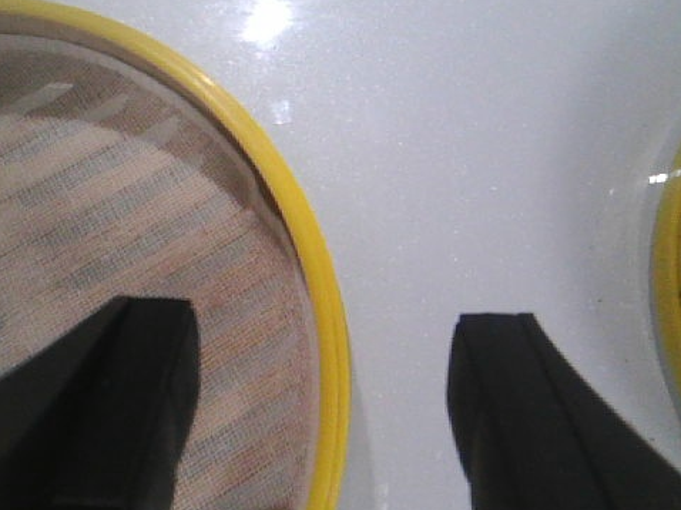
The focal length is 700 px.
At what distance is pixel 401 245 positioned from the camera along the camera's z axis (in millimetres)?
247

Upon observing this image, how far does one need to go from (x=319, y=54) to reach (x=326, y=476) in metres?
0.15

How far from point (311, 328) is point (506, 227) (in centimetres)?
8.7

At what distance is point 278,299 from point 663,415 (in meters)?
0.13

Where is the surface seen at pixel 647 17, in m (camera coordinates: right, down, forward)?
(0.115, -0.089, 0.259)

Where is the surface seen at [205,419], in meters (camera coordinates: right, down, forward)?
(-0.041, 0.050, 0.220)

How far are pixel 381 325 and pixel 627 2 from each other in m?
0.15

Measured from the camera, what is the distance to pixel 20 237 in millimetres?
234

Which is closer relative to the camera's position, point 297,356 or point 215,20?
point 297,356

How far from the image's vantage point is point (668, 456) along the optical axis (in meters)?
0.24

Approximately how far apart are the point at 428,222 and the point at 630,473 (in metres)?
0.17

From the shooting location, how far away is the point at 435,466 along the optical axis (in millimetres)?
236

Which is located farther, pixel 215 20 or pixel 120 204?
pixel 215 20

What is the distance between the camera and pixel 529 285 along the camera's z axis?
245mm

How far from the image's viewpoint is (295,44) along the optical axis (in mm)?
259

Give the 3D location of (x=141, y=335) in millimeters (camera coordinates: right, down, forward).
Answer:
(-29, 12, 104)

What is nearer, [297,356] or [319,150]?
[297,356]

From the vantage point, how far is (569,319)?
0.24 metres

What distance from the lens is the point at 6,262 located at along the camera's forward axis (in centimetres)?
23.3

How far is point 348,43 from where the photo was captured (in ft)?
0.85

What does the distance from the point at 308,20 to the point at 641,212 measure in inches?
5.51
